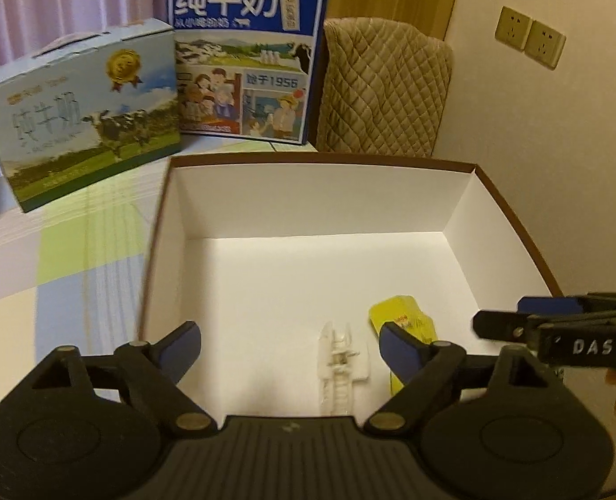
(1) depth from camera for point x=79, y=256
[centimeters]
Solution: Approximately 32.8 cm
(2) Depth reading at point x=318, y=30? [centimeters]
Solution: Approximately 38.1 cm
(3) what is distance of point x=67, y=225 to the camera
[centimeters]
Solution: Approximately 35.4 cm
(4) Estimate the true distance between point x=132, y=101 and point x=203, y=209. [centimeters]
Solution: Approximately 20.0 cm
(5) Depth to point x=349, y=9, please. [centimeters]
Solution: Approximately 51.9 cm
